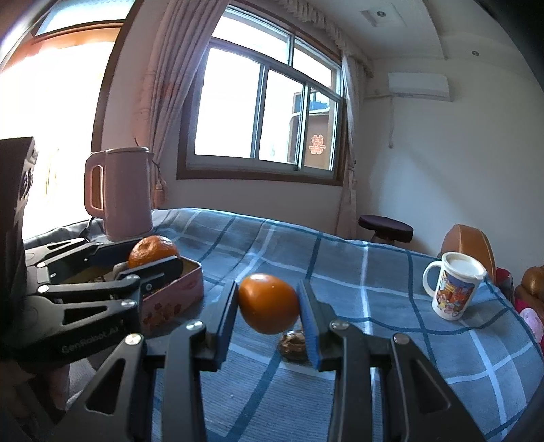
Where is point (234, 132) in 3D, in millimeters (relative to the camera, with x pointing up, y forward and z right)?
(743, 1411, -233)

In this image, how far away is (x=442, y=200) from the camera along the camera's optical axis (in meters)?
1.62

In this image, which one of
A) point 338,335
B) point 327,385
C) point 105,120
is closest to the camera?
point 338,335

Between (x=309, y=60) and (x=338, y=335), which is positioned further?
(x=309, y=60)

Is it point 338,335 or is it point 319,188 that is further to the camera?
point 319,188

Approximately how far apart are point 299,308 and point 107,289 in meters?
0.11

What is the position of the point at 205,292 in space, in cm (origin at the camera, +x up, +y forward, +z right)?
(-8.8, 29.0, -9.0)

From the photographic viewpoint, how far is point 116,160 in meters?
0.36

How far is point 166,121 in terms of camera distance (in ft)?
2.93

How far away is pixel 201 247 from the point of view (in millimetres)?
430

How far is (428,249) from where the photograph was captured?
5.974 feet

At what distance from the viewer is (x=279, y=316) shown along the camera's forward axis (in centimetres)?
10.2

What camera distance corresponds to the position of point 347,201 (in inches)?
91.40

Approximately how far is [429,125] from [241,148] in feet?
6.87

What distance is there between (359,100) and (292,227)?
2.47 m

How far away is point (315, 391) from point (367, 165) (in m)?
2.68

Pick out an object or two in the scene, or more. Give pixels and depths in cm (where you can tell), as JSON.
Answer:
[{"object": "tabletop", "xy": [390, 272], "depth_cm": 34.5}, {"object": "printed white mug", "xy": [454, 286]}]

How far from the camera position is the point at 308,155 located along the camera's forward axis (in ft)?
6.64
